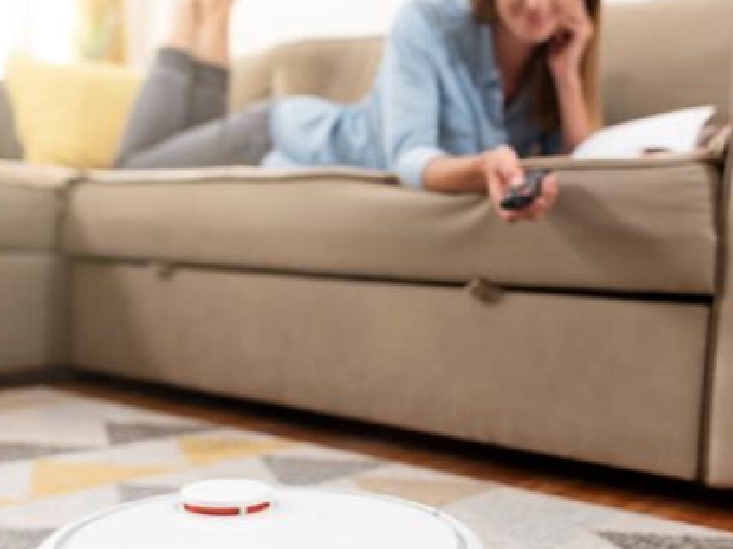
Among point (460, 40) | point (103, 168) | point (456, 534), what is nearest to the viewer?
point (456, 534)

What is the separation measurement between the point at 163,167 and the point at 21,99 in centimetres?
59

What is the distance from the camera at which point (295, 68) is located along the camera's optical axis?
2.16 m

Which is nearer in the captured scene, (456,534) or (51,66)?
(456,534)

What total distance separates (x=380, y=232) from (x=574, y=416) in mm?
392

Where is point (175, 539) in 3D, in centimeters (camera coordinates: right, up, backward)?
(-13, -18, -60)

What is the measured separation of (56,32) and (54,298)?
5.26 feet

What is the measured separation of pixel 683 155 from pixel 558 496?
432 millimetres

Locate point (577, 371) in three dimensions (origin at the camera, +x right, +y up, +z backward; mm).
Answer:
(267, -123, -1106)

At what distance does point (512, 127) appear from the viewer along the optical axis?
1.57 meters

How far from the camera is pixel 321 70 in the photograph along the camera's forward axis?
2.12 meters

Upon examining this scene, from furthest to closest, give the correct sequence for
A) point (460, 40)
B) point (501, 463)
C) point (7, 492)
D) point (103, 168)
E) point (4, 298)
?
point (103, 168) → point (4, 298) → point (460, 40) → point (501, 463) → point (7, 492)

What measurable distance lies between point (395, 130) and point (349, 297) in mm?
262

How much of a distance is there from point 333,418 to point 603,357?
23.3 inches

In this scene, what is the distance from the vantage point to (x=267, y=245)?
1.47 meters

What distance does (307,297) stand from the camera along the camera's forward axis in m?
1.43

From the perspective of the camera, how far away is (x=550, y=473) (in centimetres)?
118

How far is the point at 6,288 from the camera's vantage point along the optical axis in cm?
180

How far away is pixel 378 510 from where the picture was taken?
2.26 ft

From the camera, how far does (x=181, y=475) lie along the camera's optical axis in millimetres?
1117

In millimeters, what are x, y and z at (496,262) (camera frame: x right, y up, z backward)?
(173, 15, -1175)

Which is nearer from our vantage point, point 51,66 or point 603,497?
point 603,497

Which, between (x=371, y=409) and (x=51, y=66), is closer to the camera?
(x=371, y=409)
